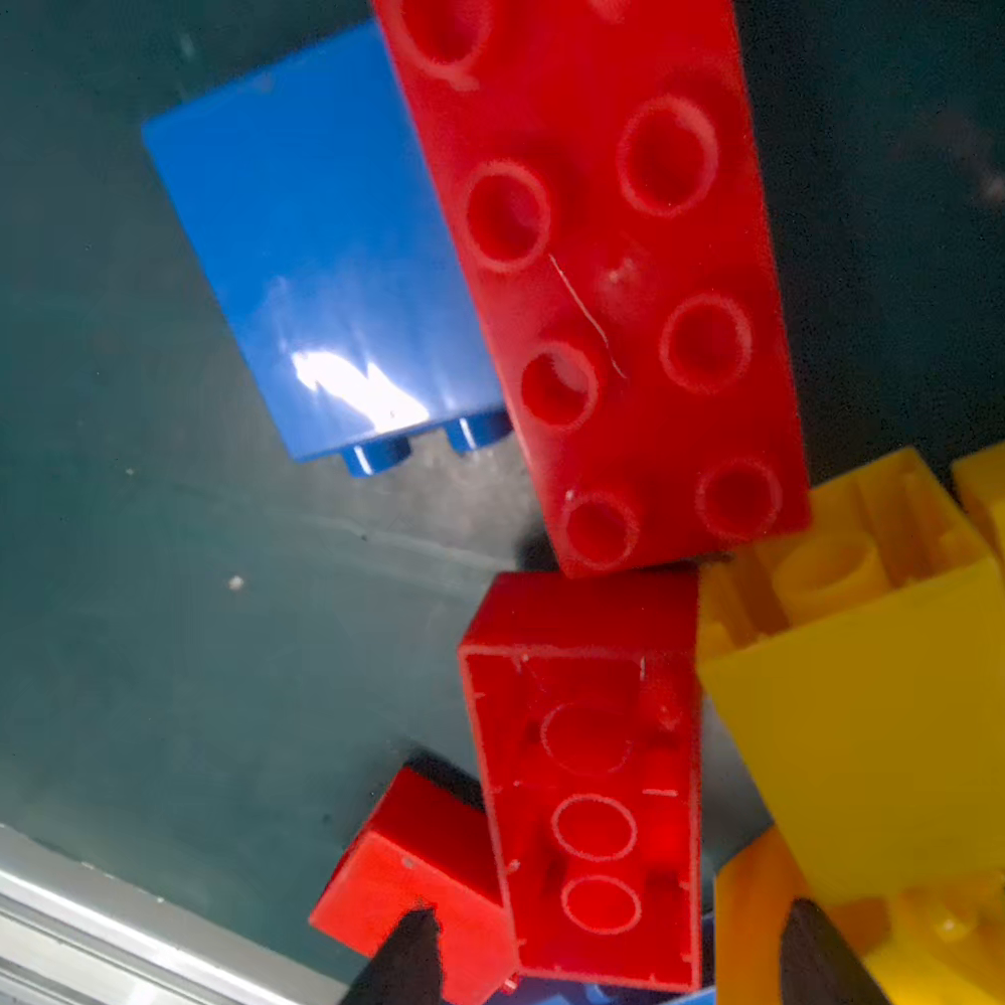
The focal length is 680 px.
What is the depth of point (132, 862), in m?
0.16
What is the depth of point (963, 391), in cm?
9.0
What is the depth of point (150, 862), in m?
0.16
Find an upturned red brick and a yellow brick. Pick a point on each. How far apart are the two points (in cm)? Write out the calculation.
Upturned red brick: at (588, 783), depth ≈ 9.8 cm
Yellow brick: at (879, 710), depth ≈ 7.9 cm
Offset across the image ≈ 3.7 cm
Depth offset = 9.8 − 7.9 = 1.9 cm
Straight-line distance = √(offset across the image² + depth offset²) = √(3.7² + 1.9²) = 4.2 cm
